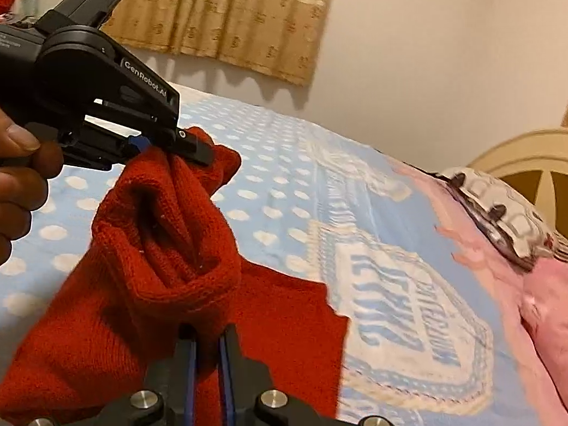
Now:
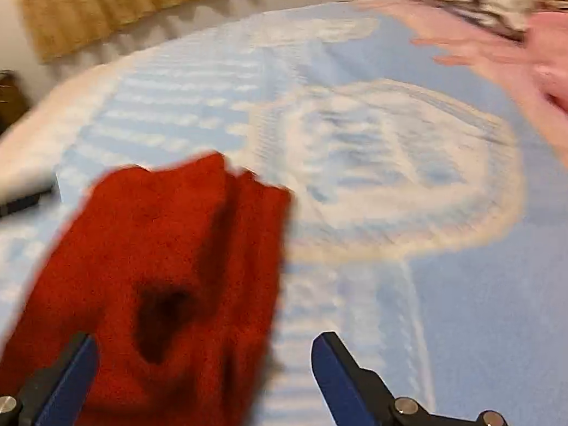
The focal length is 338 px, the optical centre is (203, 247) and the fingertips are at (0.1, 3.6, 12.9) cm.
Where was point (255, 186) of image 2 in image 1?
[327, 304]
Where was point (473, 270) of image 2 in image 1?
out of view
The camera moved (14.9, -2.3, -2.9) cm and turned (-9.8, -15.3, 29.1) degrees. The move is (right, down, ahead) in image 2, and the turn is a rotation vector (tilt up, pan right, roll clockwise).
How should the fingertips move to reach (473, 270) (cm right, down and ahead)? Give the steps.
Match in image 1: out of view, so can't triangulate
Depth ≈ 17.8 cm
Right of the camera ≈ 18.6 cm
Down from the camera ≈ 1.6 cm
Offset = (right, down, depth) - fingertips = (18.6, 1.6, 17.8) - (0.1, 3.6, 12.9) = (18.5, -2.0, 4.9) cm
Is that point where the fingertips would close? no
